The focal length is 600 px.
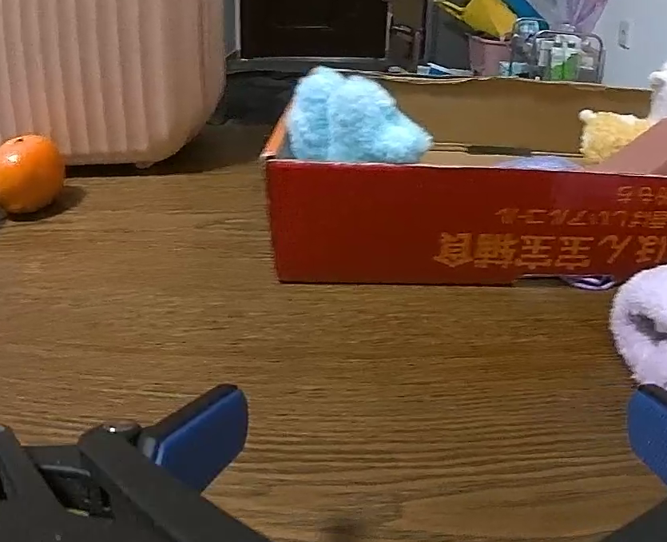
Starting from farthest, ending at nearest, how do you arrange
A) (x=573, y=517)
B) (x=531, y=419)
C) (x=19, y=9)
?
(x=19, y=9) → (x=531, y=419) → (x=573, y=517)

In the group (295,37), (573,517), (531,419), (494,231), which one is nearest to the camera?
(573,517)

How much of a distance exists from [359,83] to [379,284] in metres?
0.106

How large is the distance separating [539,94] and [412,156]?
0.838 ft

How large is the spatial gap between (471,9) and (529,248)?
7.968 feet

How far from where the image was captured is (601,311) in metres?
0.290

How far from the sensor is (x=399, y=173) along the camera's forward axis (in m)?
0.282

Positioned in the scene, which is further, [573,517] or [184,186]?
[184,186]

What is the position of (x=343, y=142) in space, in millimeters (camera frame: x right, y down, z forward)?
(4, -63, 292)

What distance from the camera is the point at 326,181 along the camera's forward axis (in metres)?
0.288

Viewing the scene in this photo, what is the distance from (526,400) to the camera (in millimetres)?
238

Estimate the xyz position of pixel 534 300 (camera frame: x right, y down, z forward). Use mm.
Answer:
(105, 16, 302)

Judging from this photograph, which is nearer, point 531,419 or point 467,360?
point 531,419

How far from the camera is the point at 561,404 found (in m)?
0.233

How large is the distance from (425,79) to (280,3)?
14.419ft

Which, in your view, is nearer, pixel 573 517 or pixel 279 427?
pixel 573 517

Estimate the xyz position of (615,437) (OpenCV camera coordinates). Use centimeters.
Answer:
(11.1, 6.9, 21.5)

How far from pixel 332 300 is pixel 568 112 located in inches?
12.05

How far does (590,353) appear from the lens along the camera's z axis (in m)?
0.262

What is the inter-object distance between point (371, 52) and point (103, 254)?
4.572 m

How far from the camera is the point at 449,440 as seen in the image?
0.728ft

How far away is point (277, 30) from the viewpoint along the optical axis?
14.796 feet

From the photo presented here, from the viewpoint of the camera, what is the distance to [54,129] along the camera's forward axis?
44.4cm
